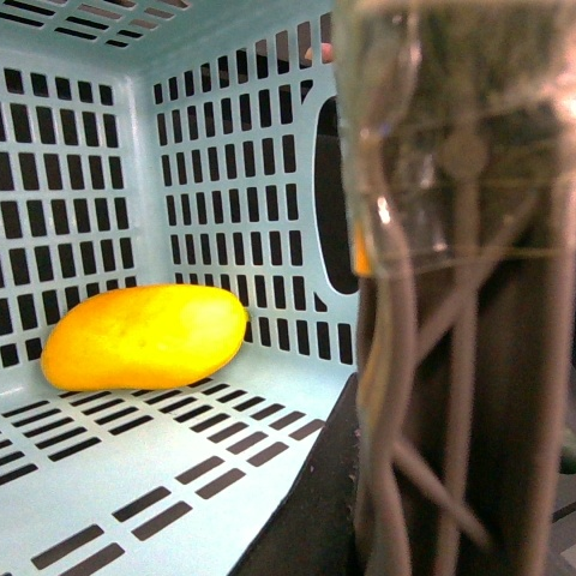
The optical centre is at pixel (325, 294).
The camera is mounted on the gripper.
**Relative to the camera, what is the 3D location of the yellow mango? Give three values in cm along the axes x right, y down, z forward.**
(-10.5, 2.4, 27.5)

